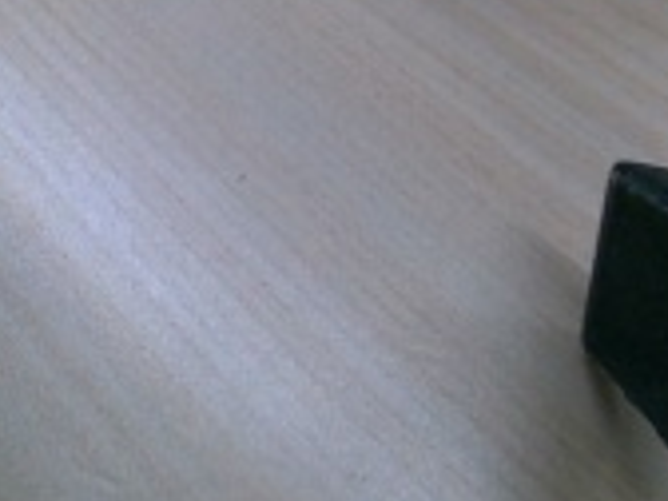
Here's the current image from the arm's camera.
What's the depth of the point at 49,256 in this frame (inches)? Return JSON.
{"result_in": 4.0}
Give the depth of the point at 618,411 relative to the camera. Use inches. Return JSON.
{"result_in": 4.2}
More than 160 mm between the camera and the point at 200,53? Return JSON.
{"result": false}
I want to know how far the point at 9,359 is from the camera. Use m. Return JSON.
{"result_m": 0.097}
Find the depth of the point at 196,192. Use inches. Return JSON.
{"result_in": 4.3}
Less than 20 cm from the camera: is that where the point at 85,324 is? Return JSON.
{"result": true}
